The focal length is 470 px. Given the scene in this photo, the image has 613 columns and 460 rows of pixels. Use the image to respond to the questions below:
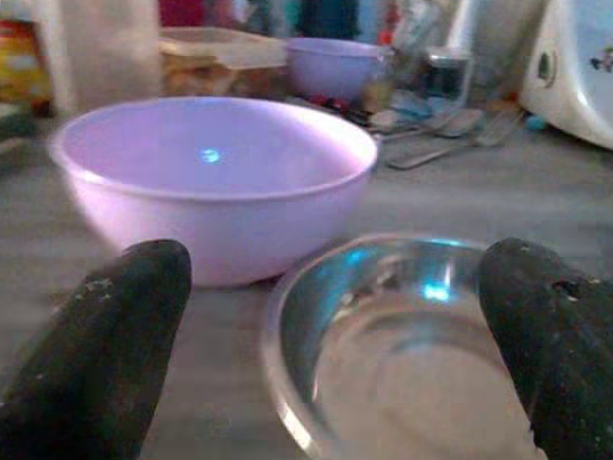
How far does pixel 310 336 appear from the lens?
0.636 feet

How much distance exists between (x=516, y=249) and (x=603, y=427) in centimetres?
4.0

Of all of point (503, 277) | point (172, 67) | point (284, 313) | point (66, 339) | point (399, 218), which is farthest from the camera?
point (172, 67)

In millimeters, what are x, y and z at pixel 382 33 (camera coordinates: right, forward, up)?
(99, 608, 254)

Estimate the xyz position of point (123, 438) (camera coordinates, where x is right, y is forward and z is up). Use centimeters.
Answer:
(-2.7, 6.9, -3.1)

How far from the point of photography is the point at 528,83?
0.566m

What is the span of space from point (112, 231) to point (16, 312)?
2.25 inches

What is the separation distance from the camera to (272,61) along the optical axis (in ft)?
1.710

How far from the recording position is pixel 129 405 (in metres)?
0.071

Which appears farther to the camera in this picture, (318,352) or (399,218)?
(399,218)

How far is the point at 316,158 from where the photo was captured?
0.997 ft

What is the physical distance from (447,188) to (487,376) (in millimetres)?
209

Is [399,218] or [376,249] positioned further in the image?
[399,218]

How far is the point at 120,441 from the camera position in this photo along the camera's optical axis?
2.70 inches

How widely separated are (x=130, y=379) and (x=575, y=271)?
7.6 cm

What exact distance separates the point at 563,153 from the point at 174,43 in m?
0.414

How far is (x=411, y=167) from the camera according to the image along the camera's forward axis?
411mm

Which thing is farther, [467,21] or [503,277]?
[467,21]

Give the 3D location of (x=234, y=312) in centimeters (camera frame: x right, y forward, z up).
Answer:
(-3.2, 20.9, -3.7)

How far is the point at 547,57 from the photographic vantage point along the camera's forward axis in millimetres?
514

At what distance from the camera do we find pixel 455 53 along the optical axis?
0.612 meters

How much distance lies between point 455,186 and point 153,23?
11.84 inches

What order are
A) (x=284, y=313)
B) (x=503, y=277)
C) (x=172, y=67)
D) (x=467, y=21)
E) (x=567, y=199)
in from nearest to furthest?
1. (x=503, y=277)
2. (x=284, y=313)
3. (x=567, y=199)
4. (x=172, y=67)
5. (x=467, y=21)
